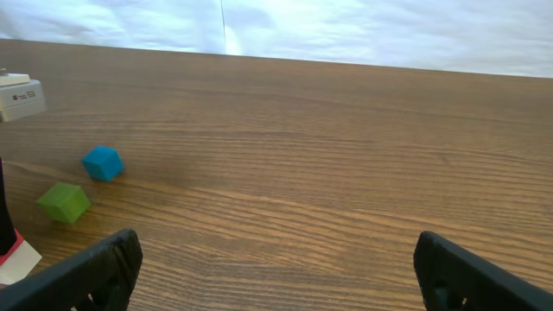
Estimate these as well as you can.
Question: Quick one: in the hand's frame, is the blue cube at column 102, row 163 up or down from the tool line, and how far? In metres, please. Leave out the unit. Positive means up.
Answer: -0.075

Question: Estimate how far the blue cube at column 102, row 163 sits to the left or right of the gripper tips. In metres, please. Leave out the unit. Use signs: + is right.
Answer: -0.190

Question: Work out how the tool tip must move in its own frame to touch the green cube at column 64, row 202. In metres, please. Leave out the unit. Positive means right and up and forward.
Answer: -0.198, -0.085, 0.133

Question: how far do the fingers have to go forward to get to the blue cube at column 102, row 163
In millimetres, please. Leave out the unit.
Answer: 187

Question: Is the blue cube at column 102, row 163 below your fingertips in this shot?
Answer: no

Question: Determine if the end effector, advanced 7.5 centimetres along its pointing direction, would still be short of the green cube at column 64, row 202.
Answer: yes

